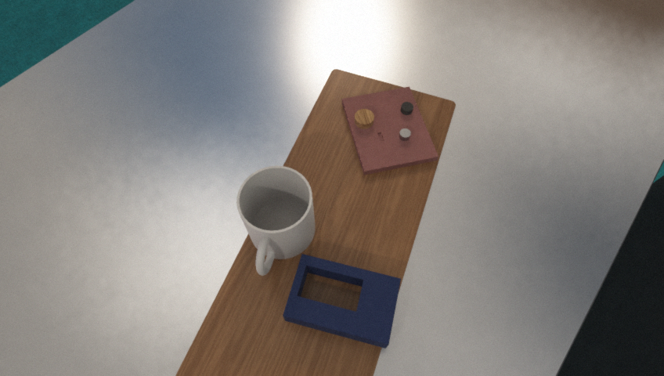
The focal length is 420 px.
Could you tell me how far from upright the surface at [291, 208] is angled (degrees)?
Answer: 90
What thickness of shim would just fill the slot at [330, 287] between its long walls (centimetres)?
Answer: 3.9
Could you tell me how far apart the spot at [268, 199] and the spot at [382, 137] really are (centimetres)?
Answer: 19.6
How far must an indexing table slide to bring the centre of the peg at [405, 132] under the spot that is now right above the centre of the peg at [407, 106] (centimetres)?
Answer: 5.1
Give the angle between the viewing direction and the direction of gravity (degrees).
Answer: 29
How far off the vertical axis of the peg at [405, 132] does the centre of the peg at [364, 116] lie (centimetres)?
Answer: 6.7
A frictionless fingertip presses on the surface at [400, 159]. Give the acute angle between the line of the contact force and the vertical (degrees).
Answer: 1
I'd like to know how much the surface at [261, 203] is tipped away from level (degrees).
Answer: 89
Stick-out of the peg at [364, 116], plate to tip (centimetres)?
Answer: 1.2
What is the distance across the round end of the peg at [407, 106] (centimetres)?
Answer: 1.9
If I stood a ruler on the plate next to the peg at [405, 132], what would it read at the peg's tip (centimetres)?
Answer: 0.9
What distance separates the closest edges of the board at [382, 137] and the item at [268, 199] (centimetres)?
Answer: 9.7
